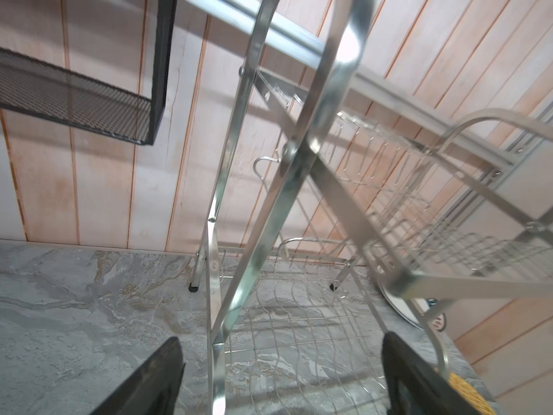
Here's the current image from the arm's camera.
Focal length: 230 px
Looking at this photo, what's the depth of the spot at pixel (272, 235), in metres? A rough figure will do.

0.14 metres

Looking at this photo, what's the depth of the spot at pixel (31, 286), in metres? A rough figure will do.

0.32 metres

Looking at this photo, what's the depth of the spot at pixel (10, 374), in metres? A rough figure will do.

0.25 metres

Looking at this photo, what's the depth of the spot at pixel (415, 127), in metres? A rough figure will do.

0.45 metres

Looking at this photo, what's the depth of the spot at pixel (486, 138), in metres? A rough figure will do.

0.53 metres

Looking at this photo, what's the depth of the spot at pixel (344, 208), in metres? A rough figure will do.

0.09 metres

